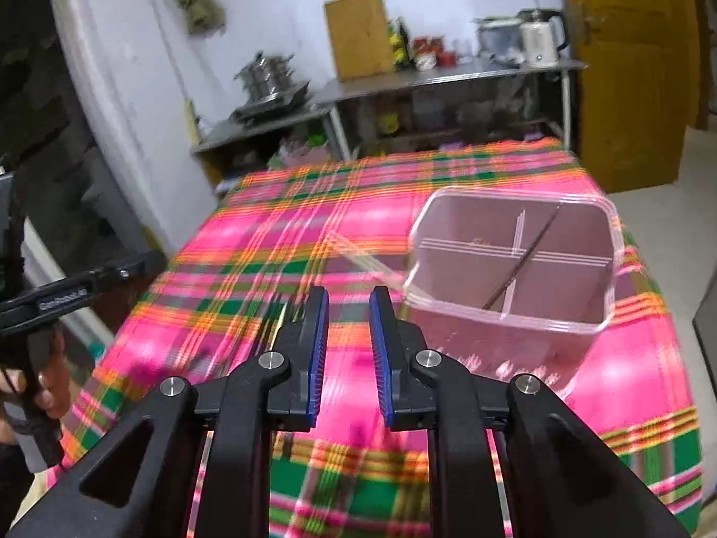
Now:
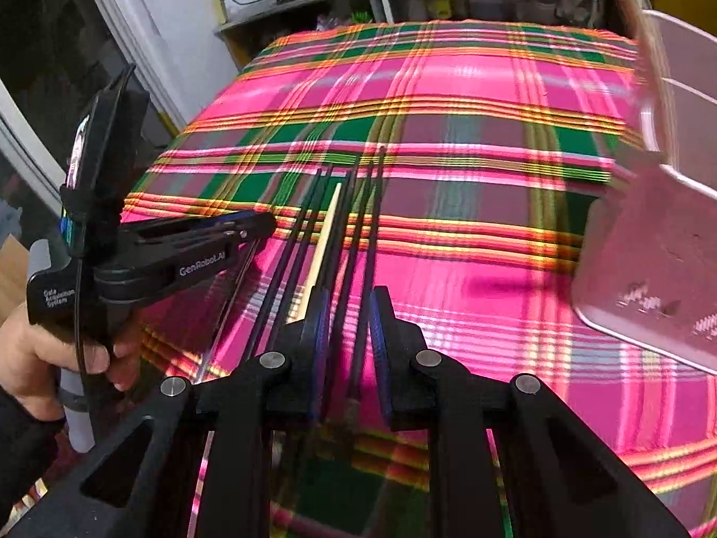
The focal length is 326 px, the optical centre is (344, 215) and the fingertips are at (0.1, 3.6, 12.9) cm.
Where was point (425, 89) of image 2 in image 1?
[345, 233]
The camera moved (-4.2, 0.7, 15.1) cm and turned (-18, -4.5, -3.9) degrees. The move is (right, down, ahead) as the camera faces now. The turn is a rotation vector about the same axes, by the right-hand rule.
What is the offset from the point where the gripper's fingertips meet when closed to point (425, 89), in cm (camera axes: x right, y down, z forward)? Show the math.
Match in image 1: (345, 233)
Lens distortion: too large to triangulate
Depth ≈ 30.1 cm
Right of the camera ≈ 8.1 cm
Down from the camera ≈ -12.5 cm
From the fingertips = (right, down, depth) − fingertips = (8.1, -12.5, 30.1) − (0.1, 3.6, 12.9) = (8.0, -16.1, 17.2) cm
Would closing now pinch that exact spot? no
